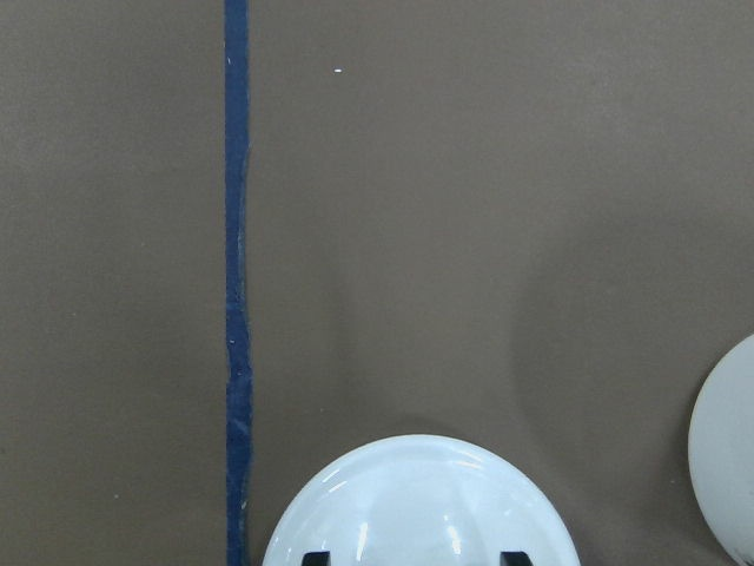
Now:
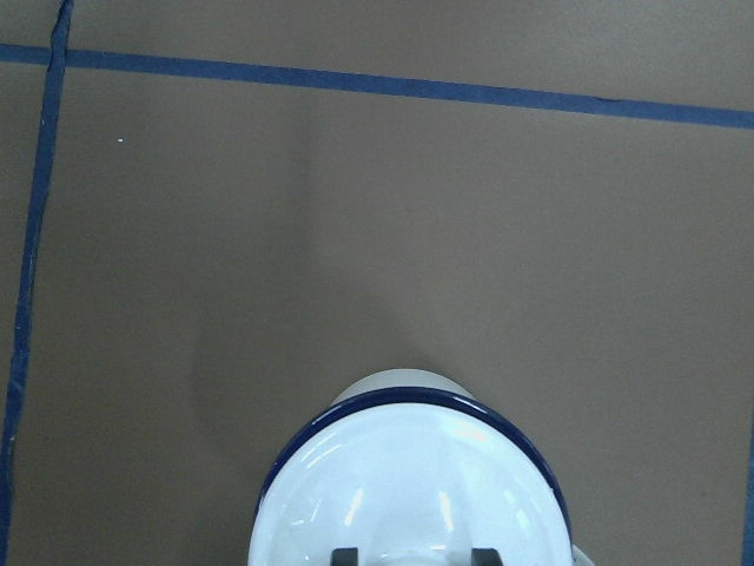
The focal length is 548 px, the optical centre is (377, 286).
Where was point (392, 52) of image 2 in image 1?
out of view
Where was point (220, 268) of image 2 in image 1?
[504, 219]
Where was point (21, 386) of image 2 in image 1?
[247, 425]
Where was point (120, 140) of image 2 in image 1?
[338, 71]
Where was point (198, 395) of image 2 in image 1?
[504, 401]
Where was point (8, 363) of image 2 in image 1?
[223, 394]
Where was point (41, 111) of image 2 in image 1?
[227, 48]
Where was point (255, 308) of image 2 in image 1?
[561, 267]
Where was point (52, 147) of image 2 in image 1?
[248, 92]
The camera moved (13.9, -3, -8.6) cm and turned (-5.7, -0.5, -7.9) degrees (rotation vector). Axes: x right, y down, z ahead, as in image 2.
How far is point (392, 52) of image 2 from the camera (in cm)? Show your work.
Same point in image 1: out of view, so can't triangulate
Depth by eye ≈ 29.7 cm
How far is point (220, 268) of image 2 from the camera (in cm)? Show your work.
Same point in image 1: (504, 219)
Lens distortion: small
Corrected for the turn = (504, 219) rotated by (5.7, 0.5, 7.9) degrees = (523, 182)
Parallax in x = 523 - 220 = 303 px
Pixels from centre = 523 - 377 = 146 px
Depth = (focal length · move right - pixels from centre · move ahead) / parallax = (548 · 13.9 - 146 · (-8.6)) / 303 = (7617.2 - (-1255.6)) / 303 = 8872.8 / 303 = 29.3 cm
